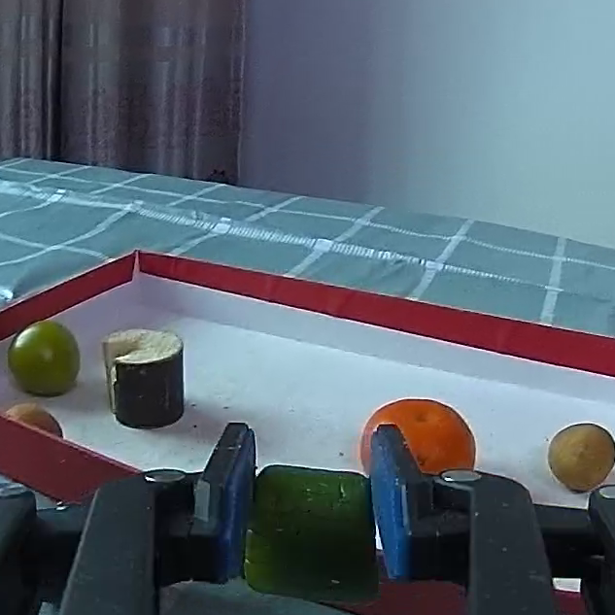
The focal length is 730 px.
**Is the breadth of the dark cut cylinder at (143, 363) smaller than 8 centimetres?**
Yes

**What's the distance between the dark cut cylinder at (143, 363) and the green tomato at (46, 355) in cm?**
5.7 centimetres

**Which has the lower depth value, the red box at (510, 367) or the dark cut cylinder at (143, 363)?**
The dark cut cylinder

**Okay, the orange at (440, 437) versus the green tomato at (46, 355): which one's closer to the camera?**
The orange

